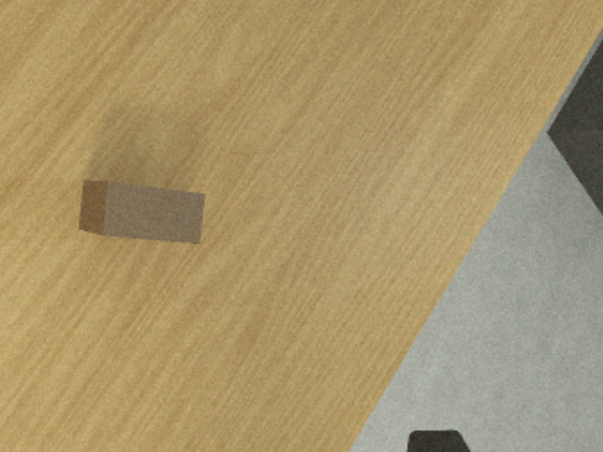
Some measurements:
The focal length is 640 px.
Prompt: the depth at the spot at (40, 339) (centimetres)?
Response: ~32.6 cm

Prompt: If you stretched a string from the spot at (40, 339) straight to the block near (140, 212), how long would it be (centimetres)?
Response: ~9.2 cm

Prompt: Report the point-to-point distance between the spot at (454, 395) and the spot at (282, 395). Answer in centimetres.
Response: ~121.8 cm

